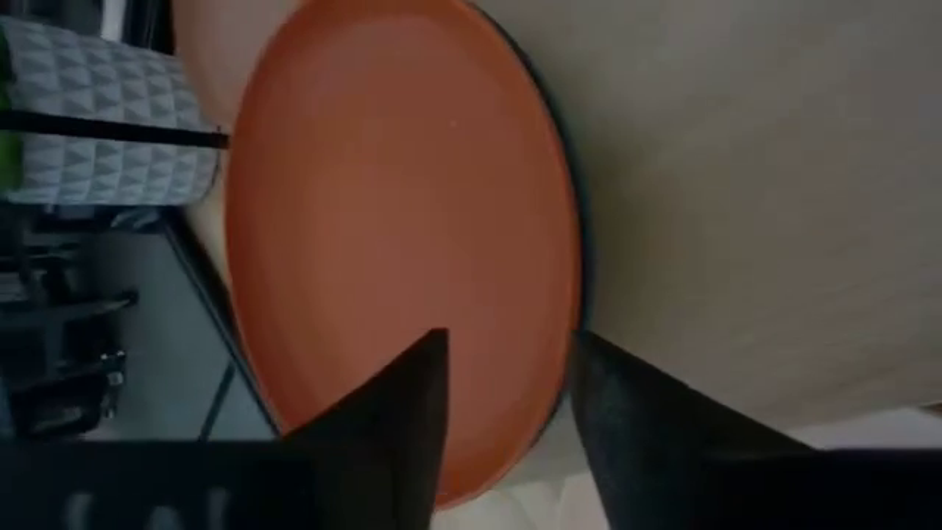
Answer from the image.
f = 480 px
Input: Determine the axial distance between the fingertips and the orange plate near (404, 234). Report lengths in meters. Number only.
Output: 0.082
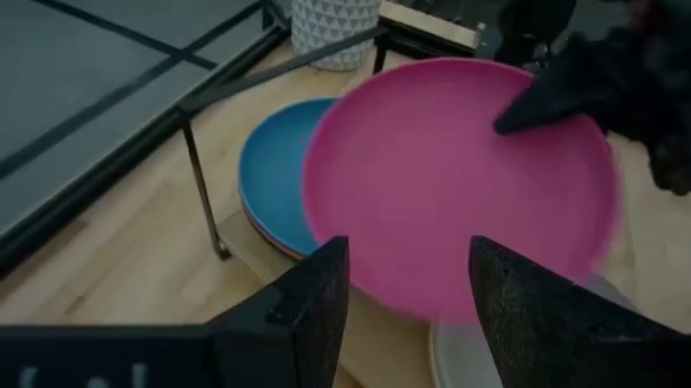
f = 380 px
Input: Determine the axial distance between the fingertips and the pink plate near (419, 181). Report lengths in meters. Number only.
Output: 0.138
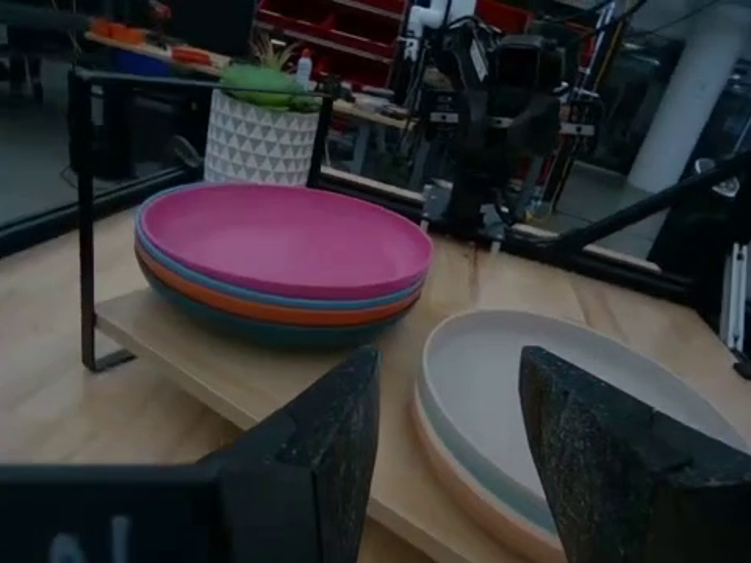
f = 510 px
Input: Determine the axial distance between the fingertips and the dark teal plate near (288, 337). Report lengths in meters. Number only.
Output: 0.162
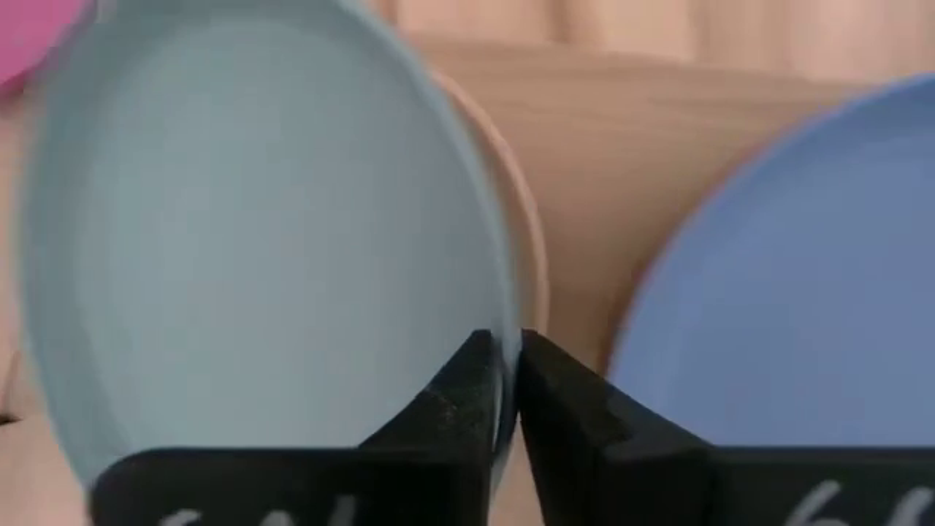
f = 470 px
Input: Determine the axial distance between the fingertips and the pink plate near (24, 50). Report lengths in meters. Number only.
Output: 0.215
